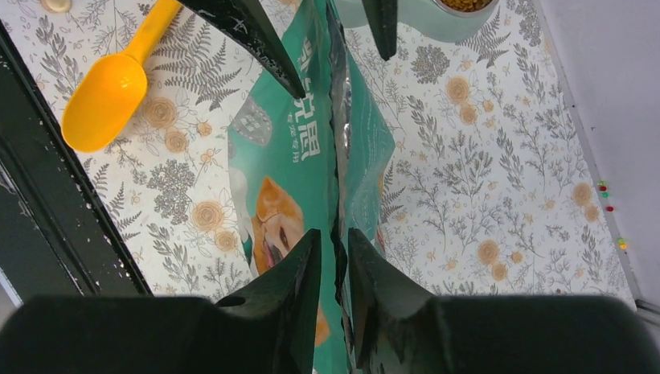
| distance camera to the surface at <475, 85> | 54 centimetres |
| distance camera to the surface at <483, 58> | 54 centimetres |
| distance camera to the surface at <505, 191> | 56 centimetres |
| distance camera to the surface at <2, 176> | 42 centimetres |
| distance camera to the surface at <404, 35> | 51 centimetres |
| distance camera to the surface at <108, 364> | 3 centimetres |
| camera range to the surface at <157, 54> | 45 centimetres |
